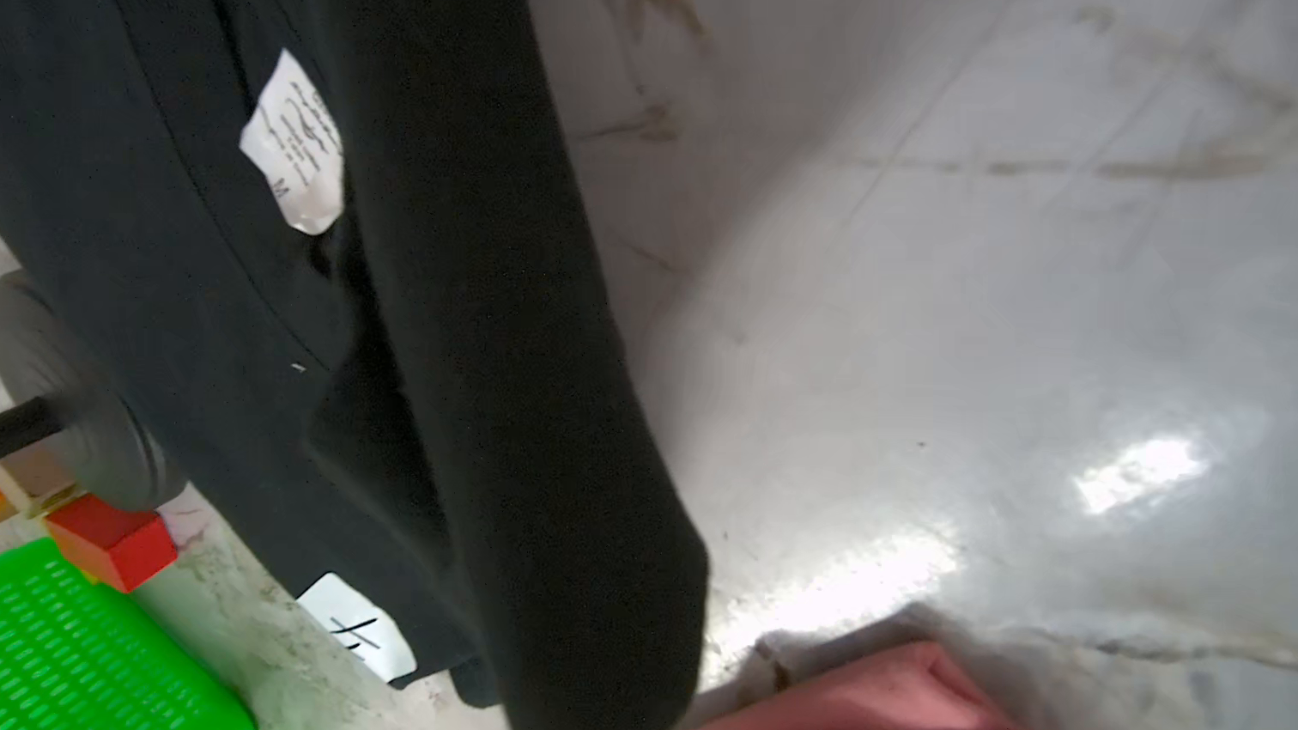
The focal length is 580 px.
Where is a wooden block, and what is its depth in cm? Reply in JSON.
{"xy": [33, 481], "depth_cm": 30.5}
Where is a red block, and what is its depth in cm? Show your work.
Location: (119, 545)
Opposite edges: (71, 563), (156, 514)
Size in pixels = √((156 − 71)² + (563 − 514)²) = 98 px
Physical size ≈ 5.1 cm
Depth = focal length × physical size / size in pixels = 580 × 5.1 / 98 = 30.2 cm
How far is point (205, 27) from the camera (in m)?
0.14
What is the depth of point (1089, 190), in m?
0.09
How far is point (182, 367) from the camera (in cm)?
19.9
